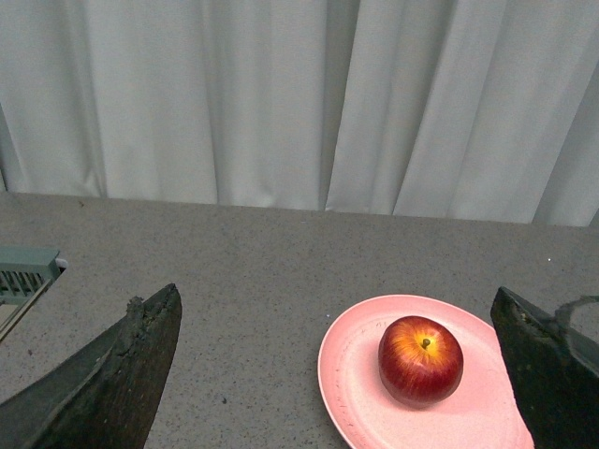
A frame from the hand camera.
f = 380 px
To point right at the apple at [420, 360], I need to shift 10.0 cm right and 20.4 cm down.
In the pointing direction, the distance still to close between the jaws and the apple at [420, 360] is 15.3 cm.
